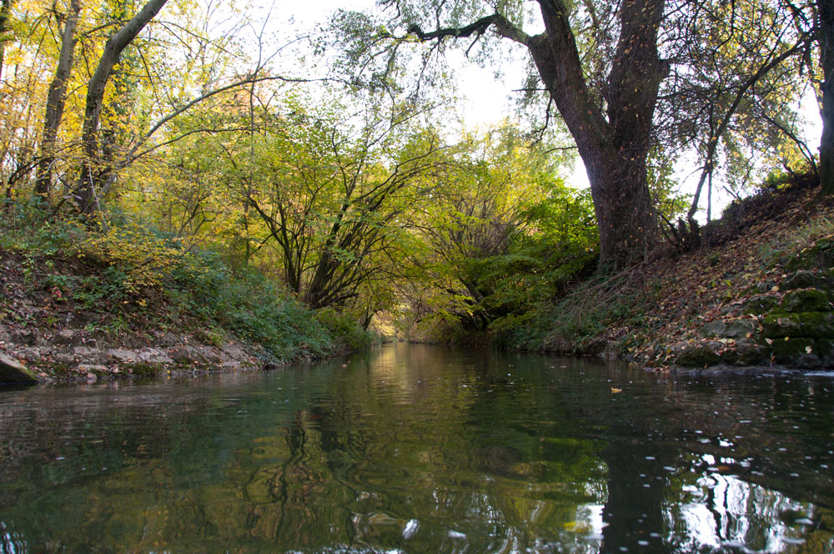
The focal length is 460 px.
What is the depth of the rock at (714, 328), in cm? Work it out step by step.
Edge pixels: (701, 329), (727, 326)
Physical size: about 36.3 cm
Apparent size = sqrt((727 - 701)^2 + (329 - 326)^2) = 26 px
Distance from the camera = focal length * physical size / apparent size = 460 * 36.3 / 26 = 642.2 cm
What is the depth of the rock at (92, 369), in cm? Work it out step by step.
Edge pixels: (77, 370), (108, 371)
Physical size: about 42.3 cm
Apparent size = sqrt((108 - 77)^2 + (371 - 370)^2) = 31 px
Distance from the camera = focal length * physical size / apparent size = 460 * 42.3 / 31 = 627.7 cm
